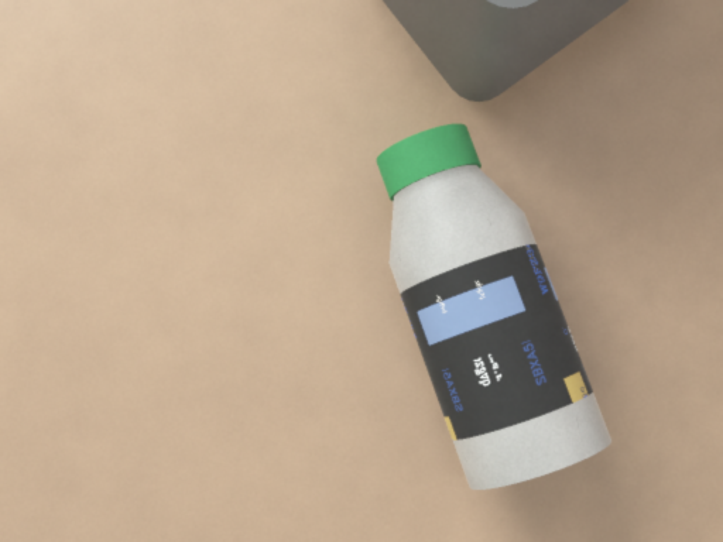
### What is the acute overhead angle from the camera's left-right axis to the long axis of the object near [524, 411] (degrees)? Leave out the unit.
71

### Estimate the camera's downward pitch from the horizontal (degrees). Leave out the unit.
83

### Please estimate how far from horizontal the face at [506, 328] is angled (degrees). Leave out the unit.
3

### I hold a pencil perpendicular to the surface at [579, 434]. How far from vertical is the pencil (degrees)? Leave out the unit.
29

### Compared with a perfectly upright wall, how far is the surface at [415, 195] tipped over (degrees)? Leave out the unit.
49

